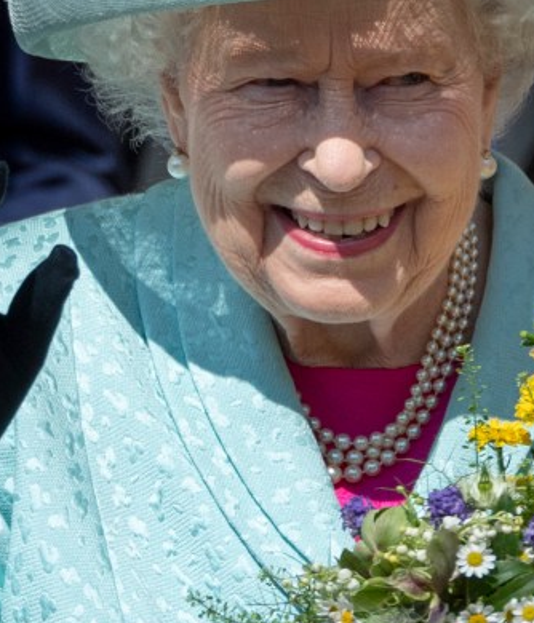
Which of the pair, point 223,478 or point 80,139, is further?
point 80,139

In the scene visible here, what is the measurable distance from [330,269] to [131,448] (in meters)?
0.28

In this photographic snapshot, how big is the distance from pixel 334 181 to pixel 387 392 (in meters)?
0.48

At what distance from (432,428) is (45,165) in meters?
1.99

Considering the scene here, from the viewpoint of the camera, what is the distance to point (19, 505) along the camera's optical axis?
5025 millimetres

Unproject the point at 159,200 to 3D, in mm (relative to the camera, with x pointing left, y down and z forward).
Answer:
(96, -99, 5391)

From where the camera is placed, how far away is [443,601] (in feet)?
14.3

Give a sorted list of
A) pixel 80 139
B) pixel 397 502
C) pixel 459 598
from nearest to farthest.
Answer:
pixel 459 598, pixel 397 502, pixel 80 139

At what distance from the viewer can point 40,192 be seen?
709cm

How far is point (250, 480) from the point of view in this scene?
5.05 meters

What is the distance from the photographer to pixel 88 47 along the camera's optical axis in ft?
17.1

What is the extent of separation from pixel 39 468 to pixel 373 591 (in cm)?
76

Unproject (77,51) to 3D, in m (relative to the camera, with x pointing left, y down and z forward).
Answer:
(0.16, -0.23, 5.25)

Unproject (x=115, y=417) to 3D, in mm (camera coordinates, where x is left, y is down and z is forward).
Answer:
(128, 90, 5107)

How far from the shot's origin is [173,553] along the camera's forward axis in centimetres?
501

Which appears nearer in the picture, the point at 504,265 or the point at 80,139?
the point at 504,265

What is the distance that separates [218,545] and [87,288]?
34 cm

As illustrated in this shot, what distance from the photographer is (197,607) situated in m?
4.96

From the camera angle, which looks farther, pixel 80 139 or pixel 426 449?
pixel 80 139

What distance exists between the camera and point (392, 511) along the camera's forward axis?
4.42m

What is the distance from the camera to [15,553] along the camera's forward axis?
16.4 feet

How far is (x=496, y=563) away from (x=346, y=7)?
0.65m

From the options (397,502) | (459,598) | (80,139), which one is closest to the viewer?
(459,598)
